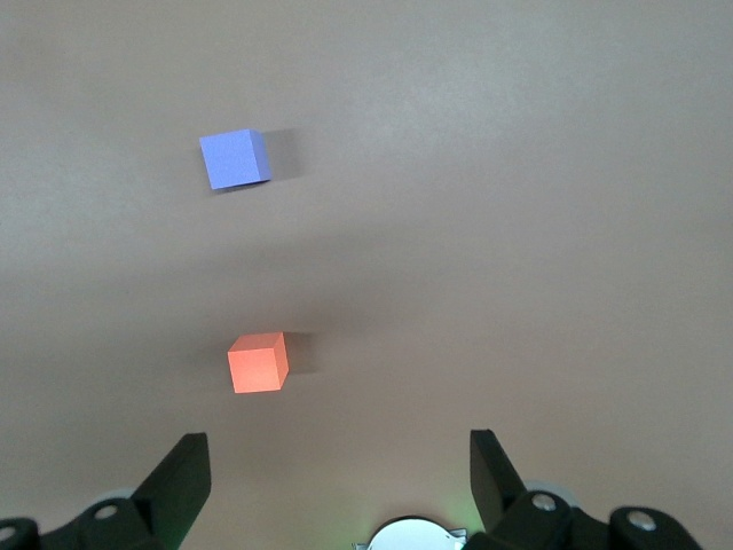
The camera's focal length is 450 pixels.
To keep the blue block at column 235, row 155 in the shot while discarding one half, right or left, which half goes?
Right.
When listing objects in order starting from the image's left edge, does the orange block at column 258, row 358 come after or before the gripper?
Before.
